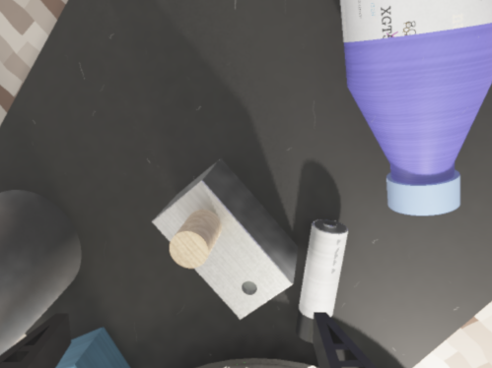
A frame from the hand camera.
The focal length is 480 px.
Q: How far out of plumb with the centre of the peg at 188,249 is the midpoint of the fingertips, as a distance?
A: 2 cm
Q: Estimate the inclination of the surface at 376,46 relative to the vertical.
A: 51 degrees
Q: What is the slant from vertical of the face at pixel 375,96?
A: 40 degrees
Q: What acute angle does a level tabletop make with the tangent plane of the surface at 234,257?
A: 0 degrees
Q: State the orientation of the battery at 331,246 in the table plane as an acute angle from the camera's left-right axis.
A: 84 degrees
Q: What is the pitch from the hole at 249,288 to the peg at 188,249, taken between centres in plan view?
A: 4 cm
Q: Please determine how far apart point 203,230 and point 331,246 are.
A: 7 cm
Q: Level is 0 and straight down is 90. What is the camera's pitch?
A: 70 degrees
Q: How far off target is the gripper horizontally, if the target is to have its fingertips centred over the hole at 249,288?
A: 2 cm
